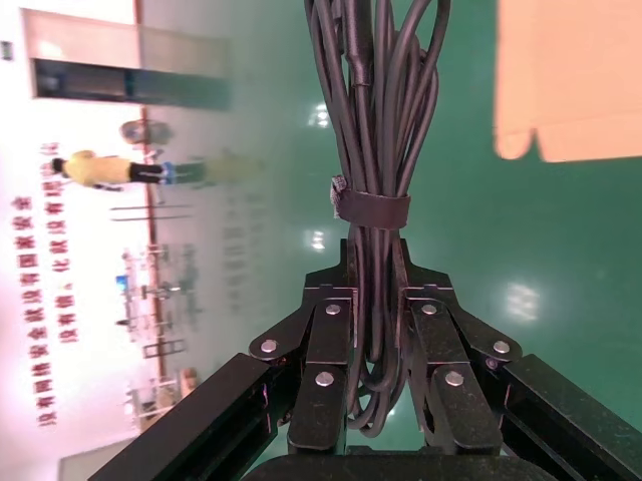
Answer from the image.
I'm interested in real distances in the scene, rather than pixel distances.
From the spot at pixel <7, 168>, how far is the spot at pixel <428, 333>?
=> 18.0 feet.
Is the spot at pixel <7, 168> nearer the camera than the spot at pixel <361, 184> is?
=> No.
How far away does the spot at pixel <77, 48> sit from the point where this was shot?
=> 15.2 feet.
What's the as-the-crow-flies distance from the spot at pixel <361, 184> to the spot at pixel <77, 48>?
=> 18.0 feet.
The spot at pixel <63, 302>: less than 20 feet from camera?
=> Yes.
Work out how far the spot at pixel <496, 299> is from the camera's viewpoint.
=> 2.0 feet.
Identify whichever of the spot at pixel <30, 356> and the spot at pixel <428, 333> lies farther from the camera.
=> The spot at pixel <30, 356>.
